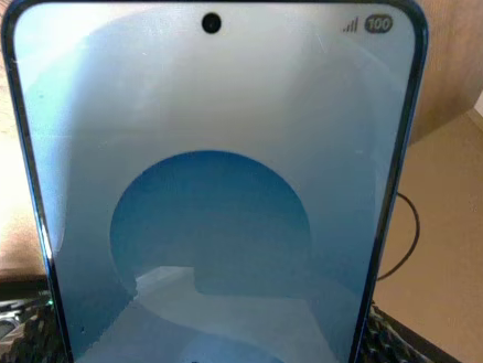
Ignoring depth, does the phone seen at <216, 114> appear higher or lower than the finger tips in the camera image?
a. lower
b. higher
b.
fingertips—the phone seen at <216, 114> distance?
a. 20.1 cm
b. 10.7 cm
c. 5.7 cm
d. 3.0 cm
c.
